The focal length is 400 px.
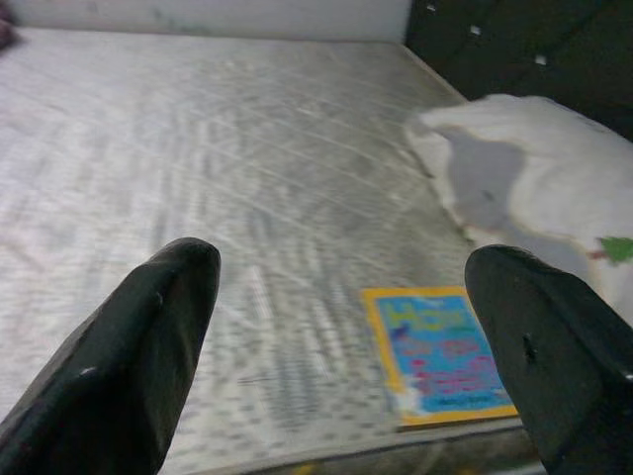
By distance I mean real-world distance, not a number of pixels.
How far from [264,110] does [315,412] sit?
733 millimetres

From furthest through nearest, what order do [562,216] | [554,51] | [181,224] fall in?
[554,51]
[181,224]
[562,216]

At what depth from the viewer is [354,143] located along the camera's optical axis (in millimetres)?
878

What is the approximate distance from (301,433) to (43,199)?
21.53 inches

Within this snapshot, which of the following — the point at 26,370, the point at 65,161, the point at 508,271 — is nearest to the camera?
the point at 508,271

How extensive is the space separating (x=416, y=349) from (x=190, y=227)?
377mm

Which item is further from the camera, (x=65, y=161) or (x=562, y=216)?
(x=65, y=161)

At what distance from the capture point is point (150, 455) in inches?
2.70

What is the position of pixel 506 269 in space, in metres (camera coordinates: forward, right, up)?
(0.087, 0.040, -0.007)

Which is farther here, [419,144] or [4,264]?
[419,144]

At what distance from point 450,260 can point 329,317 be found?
9.37 inches

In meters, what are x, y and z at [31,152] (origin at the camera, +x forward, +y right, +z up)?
(0.726, -0.530, 0.156)

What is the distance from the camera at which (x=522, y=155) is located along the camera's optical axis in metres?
0.601

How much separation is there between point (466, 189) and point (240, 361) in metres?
0.443

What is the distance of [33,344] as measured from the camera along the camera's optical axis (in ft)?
1.472

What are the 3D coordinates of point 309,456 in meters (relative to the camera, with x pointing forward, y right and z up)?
(0.392, -0.012, -0.215)

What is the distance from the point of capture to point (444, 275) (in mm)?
611

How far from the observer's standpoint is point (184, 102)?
93.8 centimetres

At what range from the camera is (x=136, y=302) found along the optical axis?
67 millimetres

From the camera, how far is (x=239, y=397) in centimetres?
42.7

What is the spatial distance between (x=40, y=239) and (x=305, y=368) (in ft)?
1.393

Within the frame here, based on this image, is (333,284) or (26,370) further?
(333,284)

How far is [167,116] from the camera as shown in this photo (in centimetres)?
87.9
